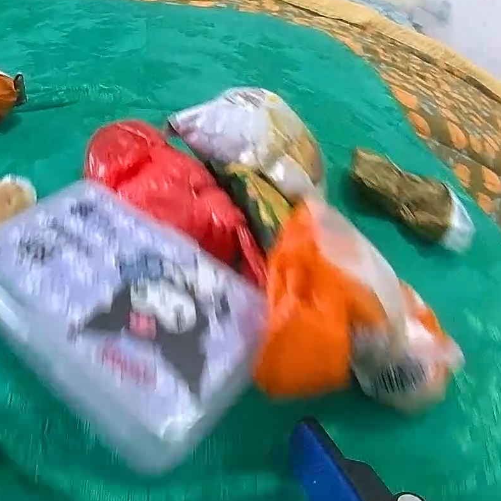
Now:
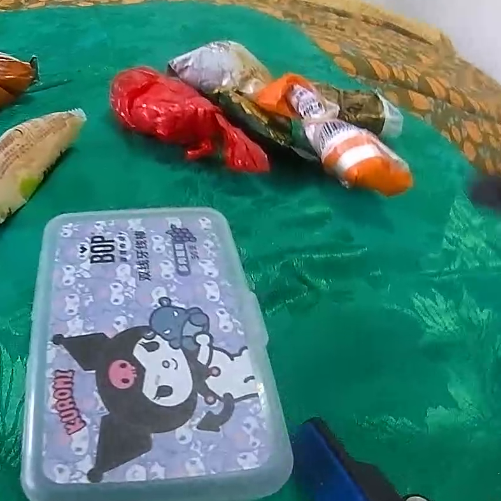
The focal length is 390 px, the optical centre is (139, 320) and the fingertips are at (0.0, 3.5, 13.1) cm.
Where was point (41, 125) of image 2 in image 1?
out of view
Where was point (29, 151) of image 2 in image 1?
out of view
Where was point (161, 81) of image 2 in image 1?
[150, 151]
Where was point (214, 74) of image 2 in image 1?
[230, 143]
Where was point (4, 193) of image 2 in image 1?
out of view
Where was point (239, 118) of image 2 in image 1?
[252, 221]
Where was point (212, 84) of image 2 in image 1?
[226, 158]
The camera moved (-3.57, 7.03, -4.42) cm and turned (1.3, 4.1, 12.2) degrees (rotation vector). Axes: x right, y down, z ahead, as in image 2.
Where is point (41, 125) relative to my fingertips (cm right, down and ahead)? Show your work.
In image 1: out of view, so can't triangulate
Depth by eye: about 17.8 cm
Right of the camera: about -5.1 cm
Down from the camera: about -10.0 cm
Offset = (right, down, depth) - fingertips = (-5.1, -10.0, 17.8) - (0.0, 3.5, 13.1) = (-5.1, -13.5, 4.7) cm
Between the fingers? no
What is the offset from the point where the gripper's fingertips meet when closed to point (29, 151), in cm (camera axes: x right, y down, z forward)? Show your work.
In image 1: out of view, so can't triangulate
Depth by eye: about 17.1 cm
Right of the camera: about -5.3 cm
Down from the camera: about -8.2 cm
Offset = (right, down, depth) - fingertips = (-5.3, -8.2, 17.1) - (0.0, 3.5, 13.1) = (-5.3, -11.7, 4.0) cm
Between the fingers? no
